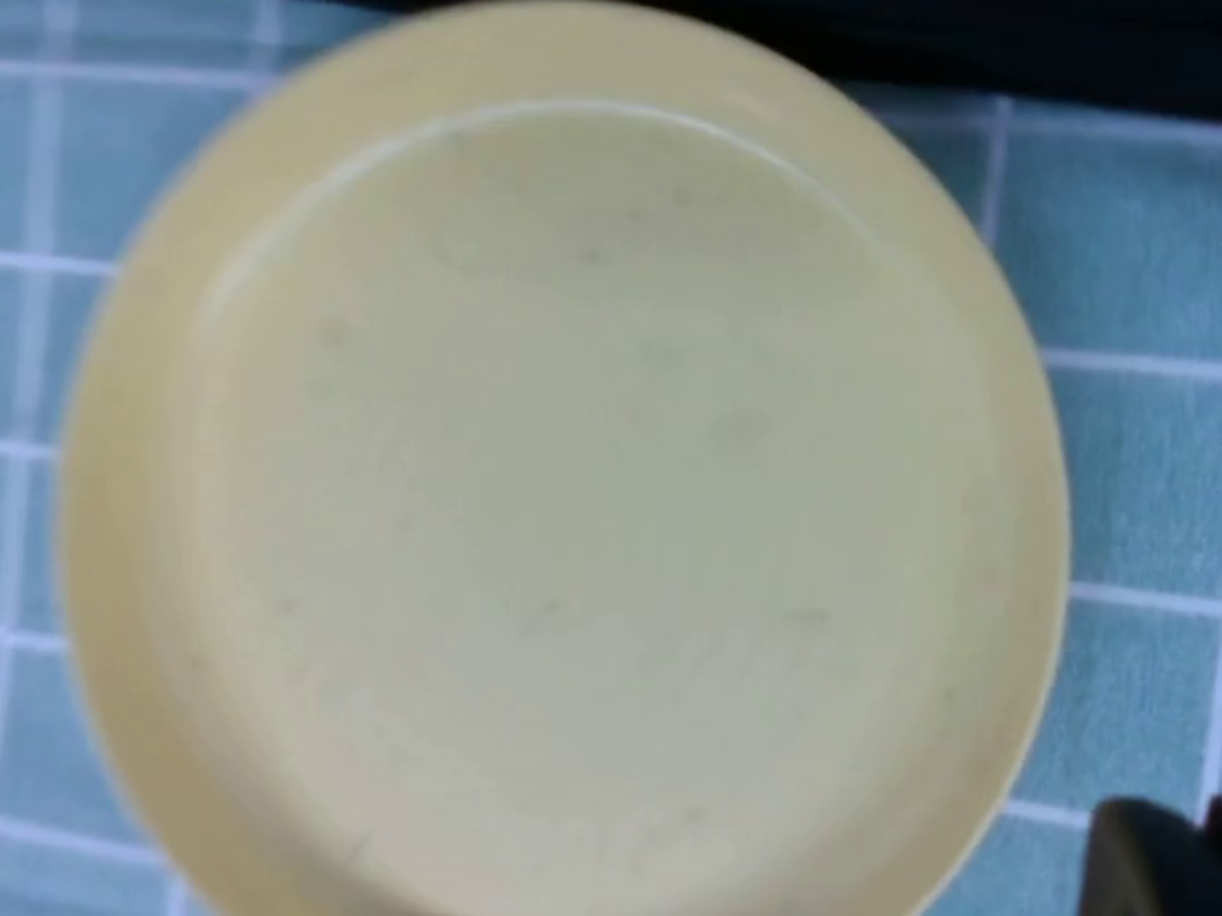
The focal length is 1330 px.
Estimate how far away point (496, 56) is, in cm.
25.8
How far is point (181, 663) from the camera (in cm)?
28.0
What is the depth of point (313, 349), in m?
0.277
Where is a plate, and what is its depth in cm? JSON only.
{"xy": [560, 511], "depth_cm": 26.7}
